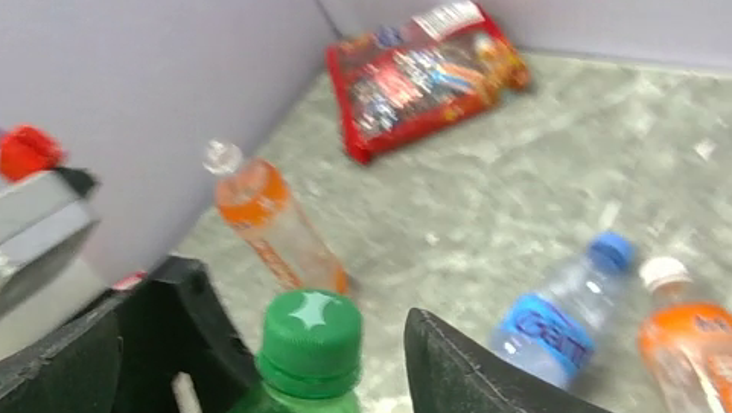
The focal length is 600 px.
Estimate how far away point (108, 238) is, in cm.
78.0
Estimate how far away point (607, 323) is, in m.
0.485
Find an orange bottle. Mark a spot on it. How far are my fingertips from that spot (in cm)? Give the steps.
Where the fingertips would meet: pixel (259, 324), depth ≈ 14.9 cm
Orange bottle: pixel (257, 206), depth ≈ 51.1 cm
Ahead = object depth − fingertip depth = 51.1 − 14.9 = 36.2 cm
Right of the fingertips ≈ -1.4 cm
Down from the fingertips ≈ -5.5 cm
Total distance = √(ahead² + right² + down²) = √(36.2² + (-1.4)² + (-5.5)²) = 36.6 cm
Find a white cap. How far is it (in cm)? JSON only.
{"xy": [662, 268], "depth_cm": 44.5}
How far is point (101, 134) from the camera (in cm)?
73.0
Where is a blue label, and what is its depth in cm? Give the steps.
Position in the image: (534, 317)
Opposite edges: (513, 307), (587, 360)
Span in the image = √((587 − 513)² + (360 − 307)²) = 91 px
True span ≈ 6.5 cm
Distance from the camera = focal length × true span / span in the image = 600 × 6.5 / 91 = 42.9 cm
